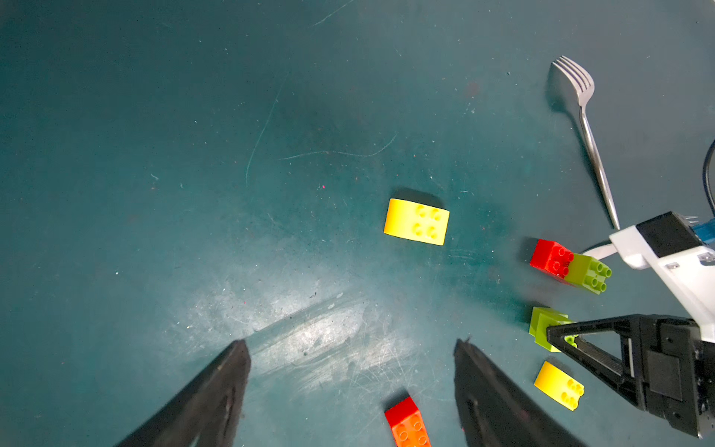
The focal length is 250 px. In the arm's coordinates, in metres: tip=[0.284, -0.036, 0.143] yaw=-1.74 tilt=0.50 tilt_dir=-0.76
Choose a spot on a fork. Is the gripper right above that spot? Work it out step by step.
Fork: at (582, 81)
Spot straight below the gripper: (310, 268)
Gap right in the image ≈ 0.301 m
Gap up in the image ≈ 0.178 m
Image right, in the arm's axes = (cos(yaw), sin(yaw)) = (cos(-1.74), sin(-1.74)) = (-0.168, -0.986)
Image up, in the arm's axes = (-sin(yaw), cos(yaw)) = (0.986, -0.168)
Move = gap right × image right + gap up × image up = 0.301 × (-0.168, -0.986) + 0.178 × (0.986, -0.168) = (0.125, -0.327) m
Goal = tip + move = (0.284, -0.036) + (0.125, -0.327) = (0.409, -0.363) m
Length of the move = √(0.125² + (-0.327)²) = 0.350 m
Lined up (within 0.02 m)? 0.350 ≥ 0.02, so no
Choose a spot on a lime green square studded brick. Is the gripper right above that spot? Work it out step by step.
Lime green square studded brick: at (547, 317)
Spot straight below the gripper: (310, 268)
Gap right in the image ≈ 0.260 m
Gap up in the image ≈ -0.068 m
Image right, in the arm's axes = (cos(yaw), sin(yaw)) = (cos(-1.74), sin(-1.74)) = (-0.168, -0.986)
Image up, in the arm's axes = (-sin(yaw), cos(yaw)) = (0.986, -0.168)
Move = gap right × image right + gap up × image up = 0.260 × (-0.168, -0.986) + (-0.068) × (0.986, -0.168) = (-0.111, -0.245) m
Goal = tip + move = (0.284, -0.036) + (-0.111, -0.245) = (0.173, -0.281) m
Length of the move = √((-0.111)² + (-0.245)²) = 0.269 m
Lined up (within 0.02 m)? 0.269 ≥ 0.02, so no
